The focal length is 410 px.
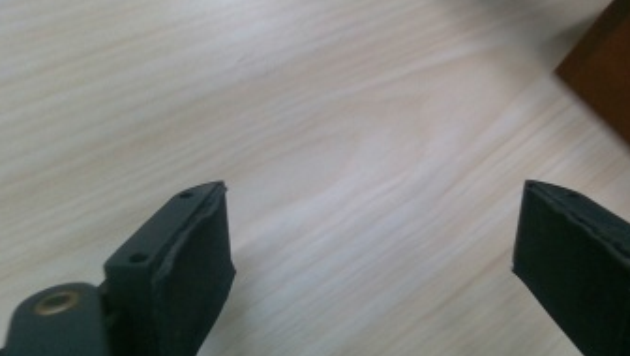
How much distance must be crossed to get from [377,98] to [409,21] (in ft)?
0.145

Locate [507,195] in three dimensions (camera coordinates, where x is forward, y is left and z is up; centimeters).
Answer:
(14.1, -6.8, -0.6)

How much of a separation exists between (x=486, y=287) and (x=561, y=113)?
0.083 meters

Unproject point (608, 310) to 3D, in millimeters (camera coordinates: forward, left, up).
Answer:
(62, -47, -21)

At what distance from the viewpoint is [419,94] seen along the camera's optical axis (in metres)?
0.160

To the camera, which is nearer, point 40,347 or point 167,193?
point 40,347

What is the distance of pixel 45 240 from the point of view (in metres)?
0.125

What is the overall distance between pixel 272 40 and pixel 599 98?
13.1 centimetres

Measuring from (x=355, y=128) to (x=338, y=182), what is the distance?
0.080 feet

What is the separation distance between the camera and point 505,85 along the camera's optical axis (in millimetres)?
163

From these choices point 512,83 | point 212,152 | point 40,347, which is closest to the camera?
point 40,347

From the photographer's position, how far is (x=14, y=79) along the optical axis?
0.481ft

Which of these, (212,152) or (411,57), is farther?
(411,57)

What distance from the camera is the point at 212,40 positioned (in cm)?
16.1

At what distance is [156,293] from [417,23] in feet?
0.510

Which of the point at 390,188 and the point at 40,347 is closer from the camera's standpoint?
the point at 40,347

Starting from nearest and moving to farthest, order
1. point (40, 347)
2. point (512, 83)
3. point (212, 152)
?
point (40, 347)
point (212, 152)
point (512, 83)

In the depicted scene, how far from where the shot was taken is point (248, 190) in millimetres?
134

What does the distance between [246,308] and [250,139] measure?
58 millimetres

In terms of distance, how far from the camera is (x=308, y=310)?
0.384 feet

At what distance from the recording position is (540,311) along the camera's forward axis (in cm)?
12.3

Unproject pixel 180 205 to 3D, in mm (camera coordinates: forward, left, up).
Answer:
(81, 26, -5)

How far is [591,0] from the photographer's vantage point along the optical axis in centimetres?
19.1
